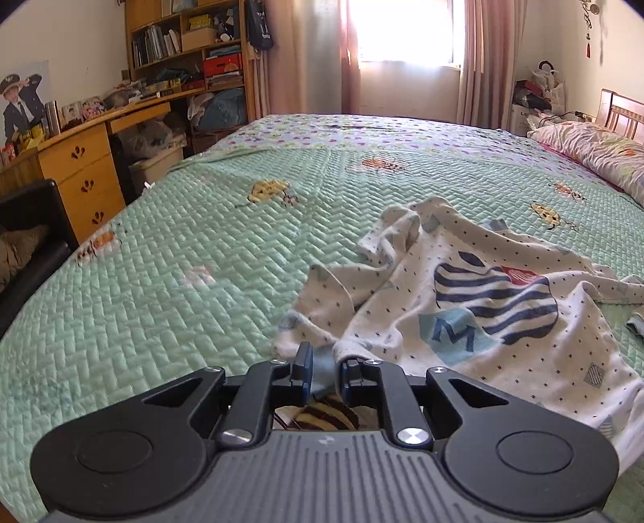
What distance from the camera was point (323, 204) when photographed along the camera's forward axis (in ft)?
1.647

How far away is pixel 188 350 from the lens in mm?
262

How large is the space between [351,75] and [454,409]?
94.96 inches

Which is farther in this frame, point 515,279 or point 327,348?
point 515,279

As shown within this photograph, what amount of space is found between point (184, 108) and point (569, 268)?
7.553ft

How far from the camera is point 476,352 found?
0.251 m

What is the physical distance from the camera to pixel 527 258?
1.174ft

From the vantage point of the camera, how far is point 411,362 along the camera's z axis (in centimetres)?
23.7

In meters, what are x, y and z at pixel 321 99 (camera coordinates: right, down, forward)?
(-0.033, -1.348, 1.980)

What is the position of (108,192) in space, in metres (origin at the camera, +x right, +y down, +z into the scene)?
(-0.998, -0.398, 1.081)

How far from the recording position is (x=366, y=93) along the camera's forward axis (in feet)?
6.591

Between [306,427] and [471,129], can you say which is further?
[471,129]

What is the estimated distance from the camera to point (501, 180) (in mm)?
656

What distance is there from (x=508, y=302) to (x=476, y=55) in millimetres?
2483

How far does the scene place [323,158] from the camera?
2.452 ft

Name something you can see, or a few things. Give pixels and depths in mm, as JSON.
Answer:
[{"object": "green quilted bed", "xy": [181, 250], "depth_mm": 405}, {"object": "wooden desk", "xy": [84, 161], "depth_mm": 882}]

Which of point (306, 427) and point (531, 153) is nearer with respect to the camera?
point (306, 427)

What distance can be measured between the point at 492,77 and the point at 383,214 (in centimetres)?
235.9
